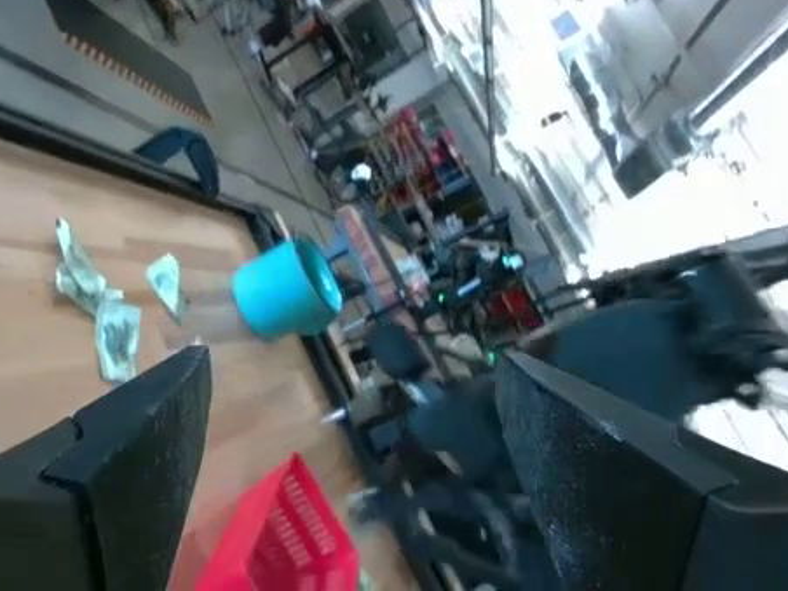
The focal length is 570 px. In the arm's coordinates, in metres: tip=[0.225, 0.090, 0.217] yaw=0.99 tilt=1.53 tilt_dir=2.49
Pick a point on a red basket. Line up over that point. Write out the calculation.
Red basket: at (285, 550)
Going straight down, the gripper lands: left of the image
Offset right in the image ≈ 0.259 m
Offset up in the image ≈ 0.237 m
Image right, in the arm's axes = (cos(yaw), sin(yaw)) = (cos(0.99), sin(0.99)) = (0.549, 0.836)
Image up, in the arm's axes = (-sin(yaw), cos(yaw)) = (-0.836, 0.549)
Move = offset right × image right + offset up × image up = 0.259 × (0.549, 0.836) + 0.237 × (-0.836, 0.549) = (-0.056, 0.347) m
Goal = tip + move = (0.225, 0.090) + (-0.056, 0.347) = (0.169, 0.437) m
Distance to move = √((-0.056)² + 0.347²) = 0.351 m
Lined up before moving (within 0.02 m)? 0.351 ≥ 0.02, so no
